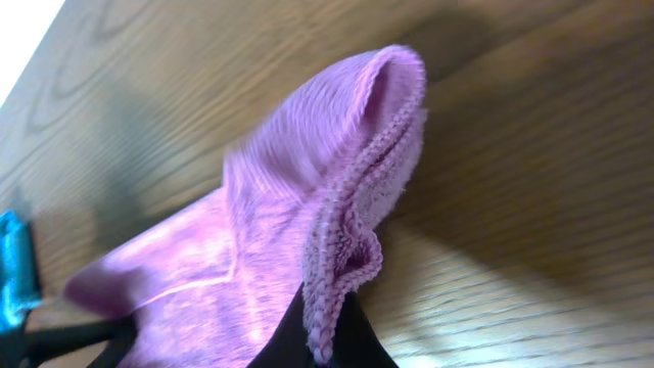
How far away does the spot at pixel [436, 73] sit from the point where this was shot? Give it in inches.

5.4

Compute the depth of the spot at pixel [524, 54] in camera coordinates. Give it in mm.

121

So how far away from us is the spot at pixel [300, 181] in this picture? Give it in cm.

16.0

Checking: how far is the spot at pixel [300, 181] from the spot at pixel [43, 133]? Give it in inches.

15.9

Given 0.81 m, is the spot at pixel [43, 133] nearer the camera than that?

yep

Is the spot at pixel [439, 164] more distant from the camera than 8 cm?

yep

